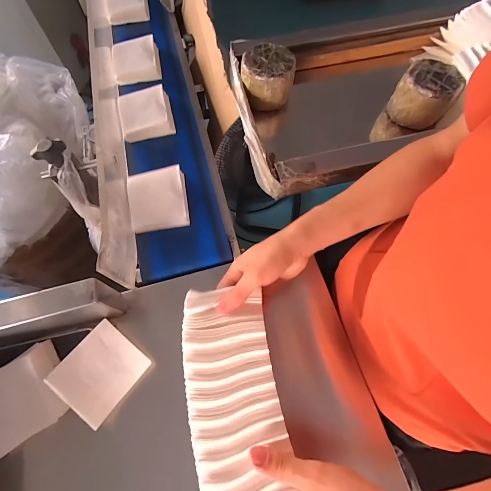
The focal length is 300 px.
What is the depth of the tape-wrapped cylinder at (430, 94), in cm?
50.0
